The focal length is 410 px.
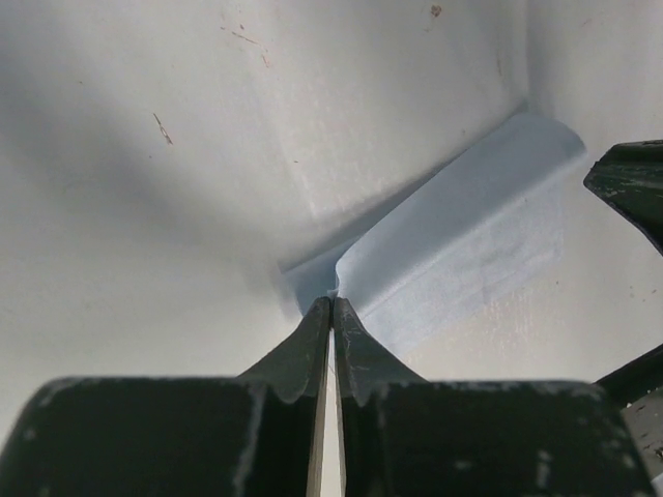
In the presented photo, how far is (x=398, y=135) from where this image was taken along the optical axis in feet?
0.522

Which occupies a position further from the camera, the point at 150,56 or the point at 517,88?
the point at 517,88

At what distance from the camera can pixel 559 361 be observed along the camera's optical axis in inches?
10.10

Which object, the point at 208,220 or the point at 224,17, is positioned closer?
the point at 224,17

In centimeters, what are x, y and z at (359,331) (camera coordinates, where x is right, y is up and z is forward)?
(0.7, -2.1, 10.7)

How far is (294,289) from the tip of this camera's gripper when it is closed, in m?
0.024

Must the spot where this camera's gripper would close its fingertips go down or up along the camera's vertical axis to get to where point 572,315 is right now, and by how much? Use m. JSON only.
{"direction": "down", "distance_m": 0.021}

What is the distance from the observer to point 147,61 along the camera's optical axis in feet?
0.399

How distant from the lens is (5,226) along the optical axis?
12.4 cm

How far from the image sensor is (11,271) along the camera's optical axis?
129 mm

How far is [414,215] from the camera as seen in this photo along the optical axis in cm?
17.2

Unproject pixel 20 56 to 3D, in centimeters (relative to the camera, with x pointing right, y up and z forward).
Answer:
(-8.7, 5.4, 11.1)

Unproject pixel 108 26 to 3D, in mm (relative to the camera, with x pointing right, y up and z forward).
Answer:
(-65, 65, 115)

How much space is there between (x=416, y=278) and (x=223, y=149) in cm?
9.6

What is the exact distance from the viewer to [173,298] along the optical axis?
0.498 ft

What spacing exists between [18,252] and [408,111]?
144 mm

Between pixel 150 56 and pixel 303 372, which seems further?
pixel 150 56

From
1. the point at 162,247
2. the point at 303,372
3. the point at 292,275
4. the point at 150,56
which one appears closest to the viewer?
the point at 303,372

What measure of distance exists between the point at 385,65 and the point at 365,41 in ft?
0.037

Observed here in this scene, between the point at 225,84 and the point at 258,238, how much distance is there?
0.055 meters

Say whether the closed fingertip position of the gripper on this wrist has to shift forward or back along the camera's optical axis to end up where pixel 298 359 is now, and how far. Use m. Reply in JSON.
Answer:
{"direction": "back", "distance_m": 0.060}

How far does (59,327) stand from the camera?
0.141 m

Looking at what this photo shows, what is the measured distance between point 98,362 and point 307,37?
5.49 inches

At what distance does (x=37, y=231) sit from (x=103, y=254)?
20mm

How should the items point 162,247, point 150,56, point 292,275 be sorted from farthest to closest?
point 292,275 > point 162,247 > point 150,56

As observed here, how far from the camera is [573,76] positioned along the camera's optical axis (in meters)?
0.178

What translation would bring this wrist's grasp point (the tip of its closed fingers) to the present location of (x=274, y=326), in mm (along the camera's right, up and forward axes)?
(-24, -14, 22)
